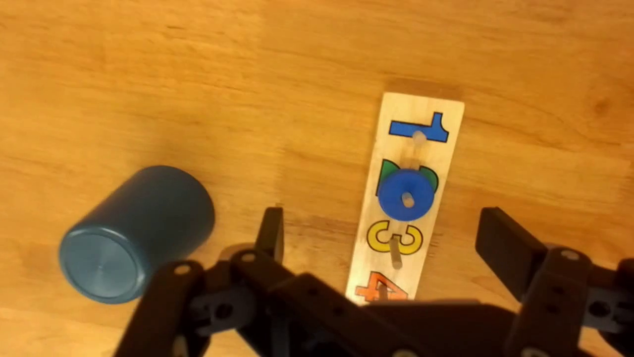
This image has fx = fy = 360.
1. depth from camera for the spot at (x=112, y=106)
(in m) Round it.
roughly 0.27 m
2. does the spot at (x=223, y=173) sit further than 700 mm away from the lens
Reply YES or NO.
NO
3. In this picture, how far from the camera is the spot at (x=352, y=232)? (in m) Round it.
roughly 0.29 m
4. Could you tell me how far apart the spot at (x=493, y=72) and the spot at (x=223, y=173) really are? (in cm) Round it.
roughly 20 cm
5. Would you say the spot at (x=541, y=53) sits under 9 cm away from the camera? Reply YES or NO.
NO
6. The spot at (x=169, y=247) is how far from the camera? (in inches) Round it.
roughly 9 in
